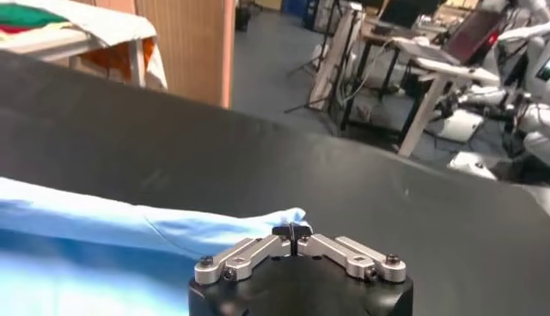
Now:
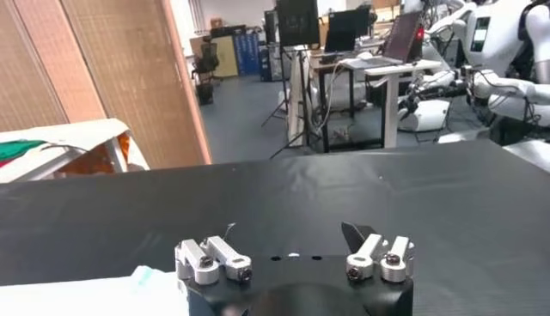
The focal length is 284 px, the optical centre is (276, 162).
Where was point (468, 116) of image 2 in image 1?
[495, 139]
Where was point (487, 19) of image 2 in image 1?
out of view
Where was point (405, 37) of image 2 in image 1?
[474, 37]
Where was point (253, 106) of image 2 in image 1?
[286, 50]
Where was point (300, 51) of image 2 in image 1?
[356, 12]
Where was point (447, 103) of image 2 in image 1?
[480, 119]
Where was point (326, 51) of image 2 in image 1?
[382, 19]
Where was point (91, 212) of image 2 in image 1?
[100, 122]
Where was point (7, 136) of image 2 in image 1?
[27, 1]
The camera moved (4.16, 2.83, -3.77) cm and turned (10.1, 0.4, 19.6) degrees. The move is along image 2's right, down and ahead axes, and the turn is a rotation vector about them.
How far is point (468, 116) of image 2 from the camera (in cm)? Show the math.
In image 1: (495, 139)
Lens distortion: small
Corrected for the turn = (495, 139) rotated by (-10.1, -0.4, -19.6) degrees = (476, 118)
Shift in x = 476 - 468 = 8 px, too small to triangulate
Estimated depth ≈ 287.1 cm
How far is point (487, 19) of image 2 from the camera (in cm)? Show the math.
In image 1: out of view, so can't triangulate
Estimated depth ≈ 139.7 cm
